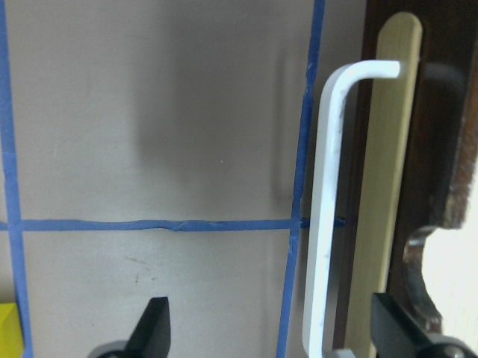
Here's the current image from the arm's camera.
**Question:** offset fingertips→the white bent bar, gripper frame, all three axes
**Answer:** 0.040 m to the right / 0.105 m up / 0.042 m forward.

